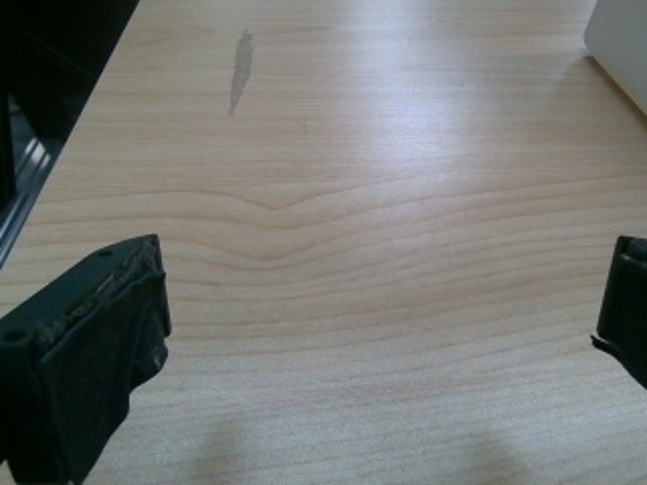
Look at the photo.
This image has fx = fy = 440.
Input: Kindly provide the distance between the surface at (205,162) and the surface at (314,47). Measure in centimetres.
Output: It comes to 11.7 cm.
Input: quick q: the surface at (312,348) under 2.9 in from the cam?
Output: No.
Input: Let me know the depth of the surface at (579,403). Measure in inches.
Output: Its depth is about 4.7 in.
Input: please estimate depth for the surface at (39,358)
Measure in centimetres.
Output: Roughly 5.7 cm from the viewpoint.
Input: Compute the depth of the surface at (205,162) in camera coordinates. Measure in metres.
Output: 0.186 m or so.
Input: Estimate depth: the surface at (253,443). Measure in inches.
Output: About 4.4 in from the camera.
